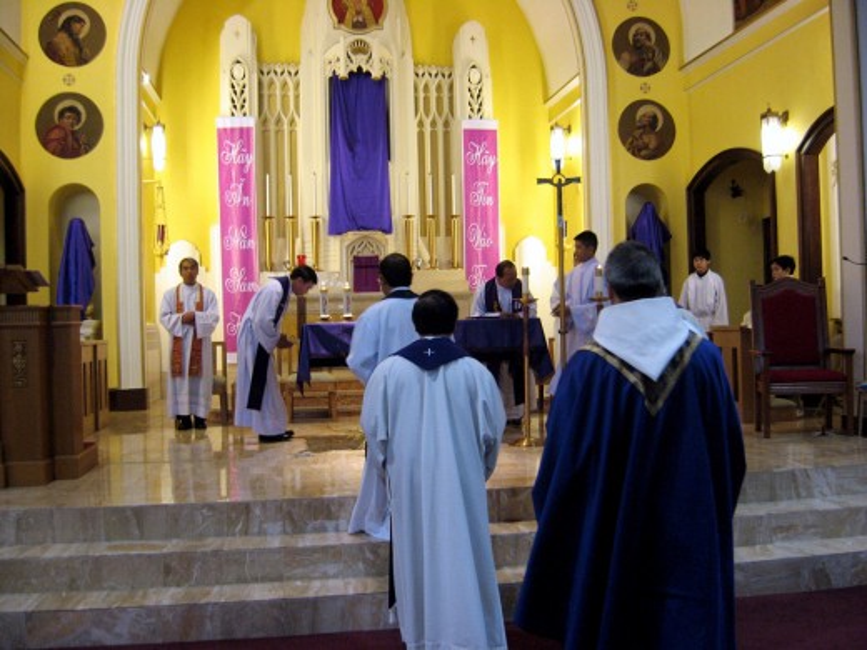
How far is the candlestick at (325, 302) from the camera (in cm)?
830.5
